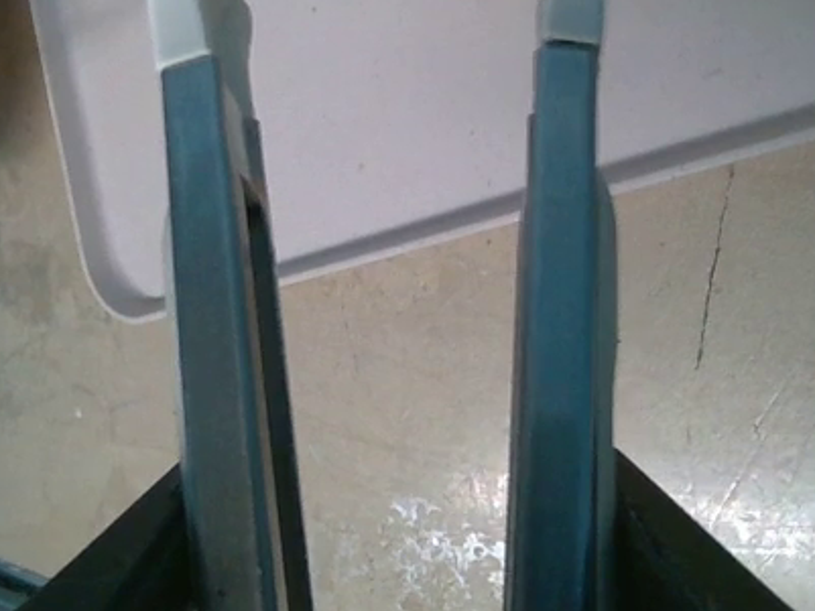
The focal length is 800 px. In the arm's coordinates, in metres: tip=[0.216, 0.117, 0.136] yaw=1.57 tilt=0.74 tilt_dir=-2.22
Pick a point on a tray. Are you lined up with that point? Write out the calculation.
Tray: pixel (789, 7)
Going straight down, the gripper lands at: (402, 487)
Gap right in the picture: about 0.017 m
Gap up in the picture: about 0.075 m
Picture right, in the arm's axes = (cos(yaw), sin(yaw)) = (cos(1.57), sin(1.57)) = (0.001, 1.000)
Picture up, in the arm's axes = (-sin(yaw), cos(yaw)) = (-1.000, 0.001)
Move = gap right * picture right + gap up * picture up = 0.017 * (0.001, 1.000) + 0.075 * (-1.000, 0.001) = (-0.075, 0.017) m
Goal = tip + move = (0.216, 0.117) + (-0.075, 0.017) = (0.141, 0.134) m
Length of the move = sqrt((-0.075)^2 + 0.017^2) = 0.077 m
Lined up (within 0.02 m)? 0.077 >= 0.02, so no
